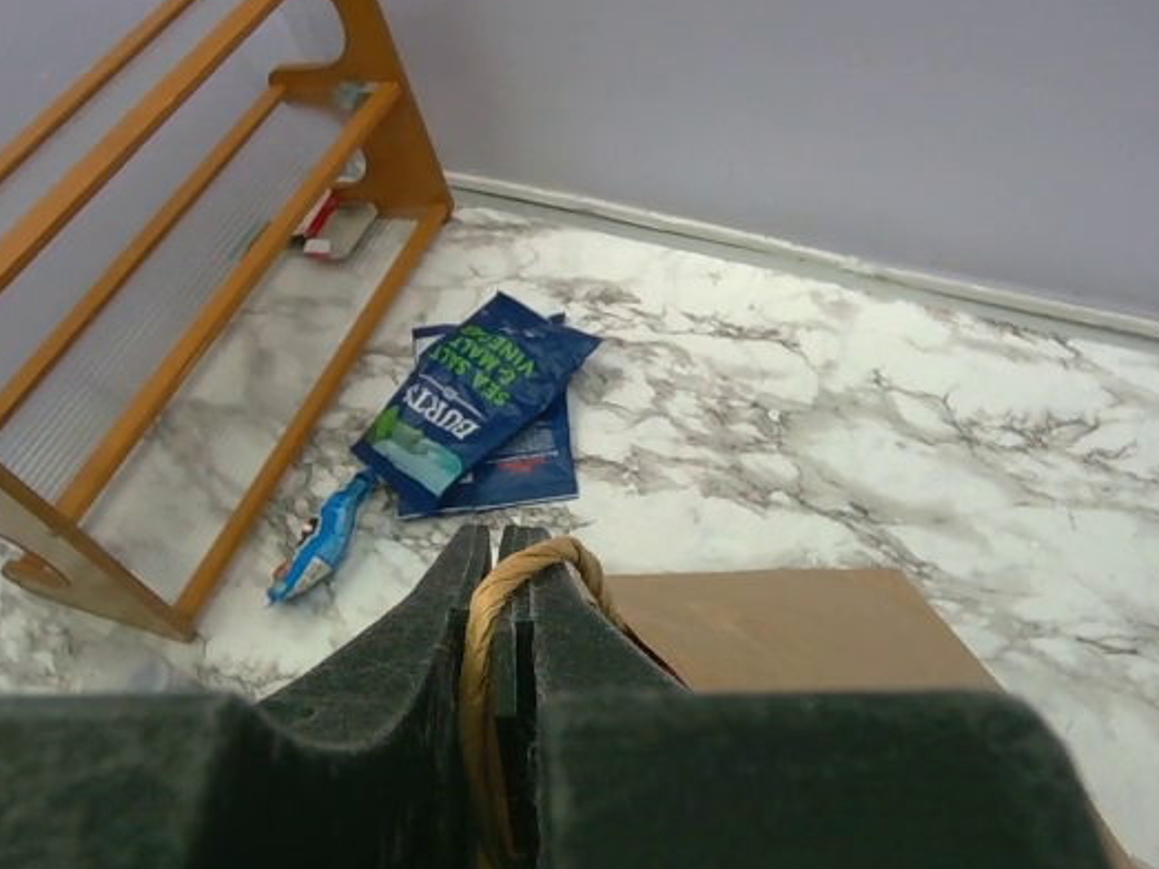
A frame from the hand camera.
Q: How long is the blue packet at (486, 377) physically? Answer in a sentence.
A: It's 17.9 cm long.
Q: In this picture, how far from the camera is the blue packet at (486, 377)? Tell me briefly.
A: Around 67.7 cm.
